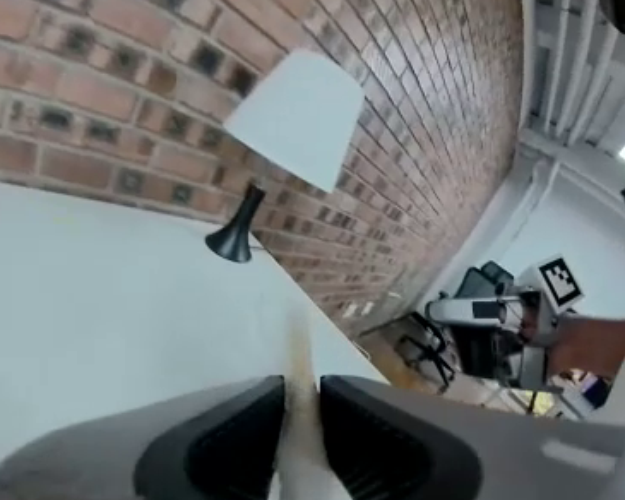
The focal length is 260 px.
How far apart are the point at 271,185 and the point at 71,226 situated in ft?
1.393

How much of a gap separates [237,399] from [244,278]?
1.203ft

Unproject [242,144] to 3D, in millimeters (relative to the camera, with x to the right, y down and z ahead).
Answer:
(-141, -215, 491)

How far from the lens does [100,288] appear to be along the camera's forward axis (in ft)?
0.762

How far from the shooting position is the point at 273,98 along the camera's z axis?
337 mm

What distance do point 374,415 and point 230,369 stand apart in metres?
0.227

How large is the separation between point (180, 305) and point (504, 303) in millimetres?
374

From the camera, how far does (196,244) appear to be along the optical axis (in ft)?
1.423

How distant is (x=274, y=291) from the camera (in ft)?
1.477

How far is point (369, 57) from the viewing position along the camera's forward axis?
0.549 metres

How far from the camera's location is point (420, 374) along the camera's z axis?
221.6 centimetres

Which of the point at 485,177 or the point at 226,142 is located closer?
the point at 226,142

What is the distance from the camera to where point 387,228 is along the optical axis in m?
1.190

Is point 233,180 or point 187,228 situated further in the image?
point 233,180

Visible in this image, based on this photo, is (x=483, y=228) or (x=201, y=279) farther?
(x=483, y=228)

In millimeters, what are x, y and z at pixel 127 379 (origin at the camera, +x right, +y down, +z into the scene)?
(-156, 112, 176)

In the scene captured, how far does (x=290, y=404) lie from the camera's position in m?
0.105
